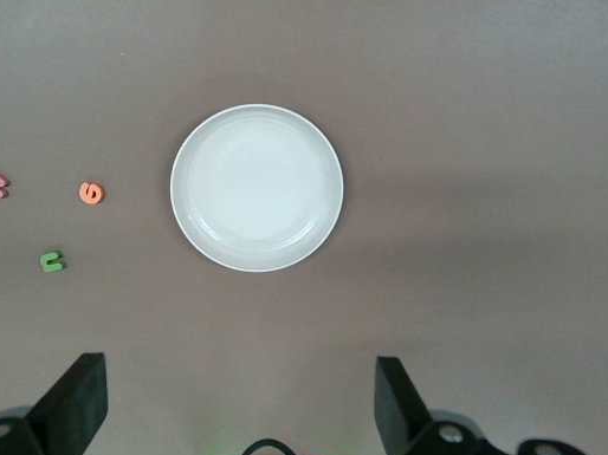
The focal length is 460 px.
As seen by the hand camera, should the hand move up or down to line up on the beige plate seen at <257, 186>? Up
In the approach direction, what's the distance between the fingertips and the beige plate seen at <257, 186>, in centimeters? 38.8 cm
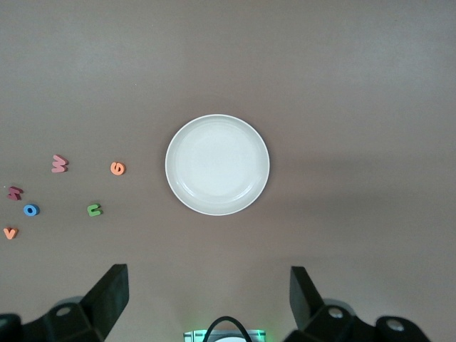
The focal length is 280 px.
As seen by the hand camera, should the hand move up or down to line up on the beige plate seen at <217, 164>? Up
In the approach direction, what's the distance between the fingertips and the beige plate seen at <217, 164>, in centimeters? 38.7 cm
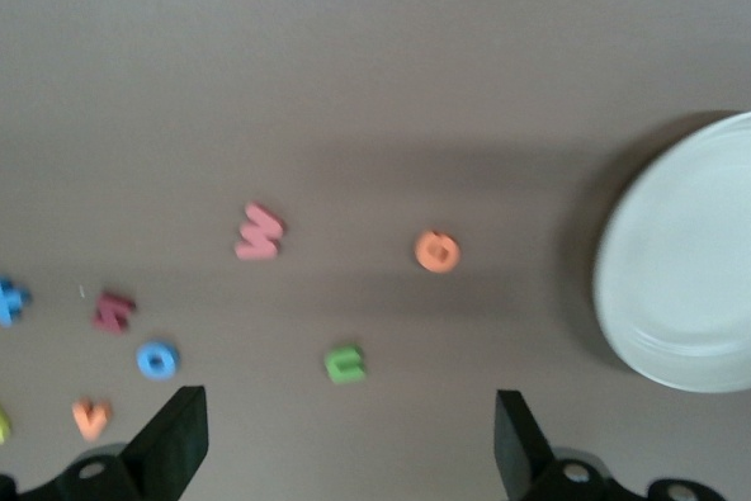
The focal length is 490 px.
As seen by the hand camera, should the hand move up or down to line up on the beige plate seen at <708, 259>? Up
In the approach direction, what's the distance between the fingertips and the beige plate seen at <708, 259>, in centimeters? 16.9 cm
